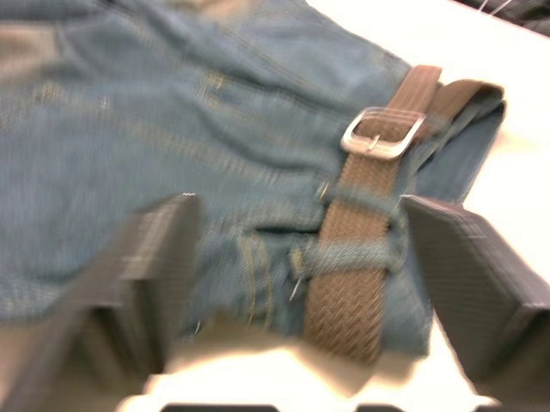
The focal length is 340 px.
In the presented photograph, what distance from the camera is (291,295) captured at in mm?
149

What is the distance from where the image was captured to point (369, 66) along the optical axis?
338 mm

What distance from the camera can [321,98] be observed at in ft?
0.921

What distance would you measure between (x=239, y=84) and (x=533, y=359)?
26.1cm

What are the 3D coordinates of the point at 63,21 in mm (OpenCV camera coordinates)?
(-166, -144, 263)

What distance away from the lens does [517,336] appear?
0.202ft

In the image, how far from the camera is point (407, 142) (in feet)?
0.696

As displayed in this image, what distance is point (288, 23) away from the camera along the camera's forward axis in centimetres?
37.3

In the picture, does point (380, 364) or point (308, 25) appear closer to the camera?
point (380, 364)

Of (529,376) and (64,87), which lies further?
(64,87)

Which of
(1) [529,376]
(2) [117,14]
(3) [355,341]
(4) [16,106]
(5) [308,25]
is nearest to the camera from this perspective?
(1) [529,376]

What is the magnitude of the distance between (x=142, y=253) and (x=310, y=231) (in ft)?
0.387

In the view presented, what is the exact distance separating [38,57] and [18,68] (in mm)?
16

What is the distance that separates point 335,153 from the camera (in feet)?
0.741

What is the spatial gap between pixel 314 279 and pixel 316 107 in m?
0.165

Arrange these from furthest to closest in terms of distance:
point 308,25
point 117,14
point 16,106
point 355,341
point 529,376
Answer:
1. point 308,25
2. point 117,14
3. point 16,106
4. point 355,341
5. point 529,376

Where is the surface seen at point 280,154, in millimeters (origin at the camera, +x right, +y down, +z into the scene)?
(4, -33, 220)

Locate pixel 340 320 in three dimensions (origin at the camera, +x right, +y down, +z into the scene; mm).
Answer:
(28, 50, 144)

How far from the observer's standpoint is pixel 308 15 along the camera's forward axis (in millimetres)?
399

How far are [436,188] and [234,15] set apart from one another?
0.278 metres

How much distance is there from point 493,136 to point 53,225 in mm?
315

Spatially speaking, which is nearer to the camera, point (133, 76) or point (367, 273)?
point (367, 273)

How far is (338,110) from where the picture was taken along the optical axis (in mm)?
273
